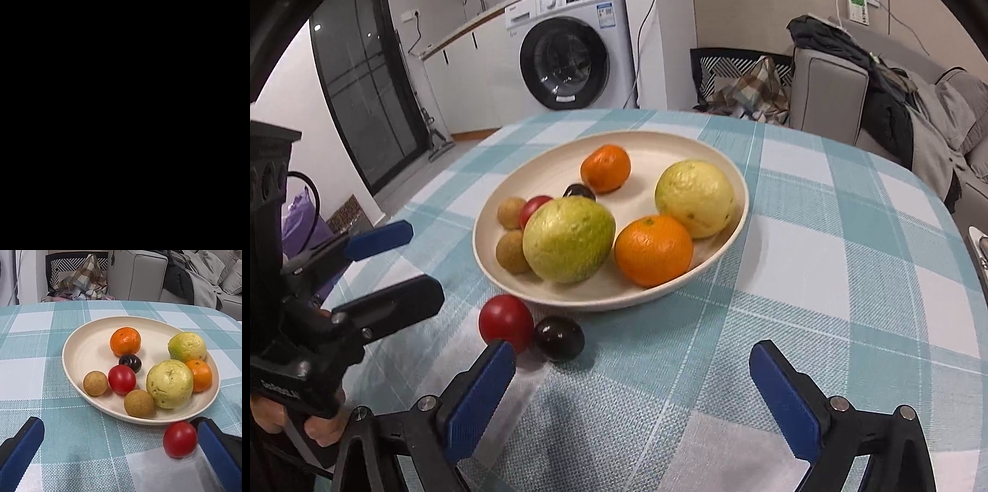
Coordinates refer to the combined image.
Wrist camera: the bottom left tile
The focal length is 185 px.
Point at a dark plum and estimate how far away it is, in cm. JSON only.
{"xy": [130, 363], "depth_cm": 20.8}
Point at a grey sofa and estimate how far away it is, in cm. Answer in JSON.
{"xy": [237, 306], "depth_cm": 108.2}
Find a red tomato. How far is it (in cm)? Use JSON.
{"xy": [122, 379], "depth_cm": 18.3}
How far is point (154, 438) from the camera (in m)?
0.165
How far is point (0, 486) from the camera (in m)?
0.052
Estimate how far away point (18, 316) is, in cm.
32.1
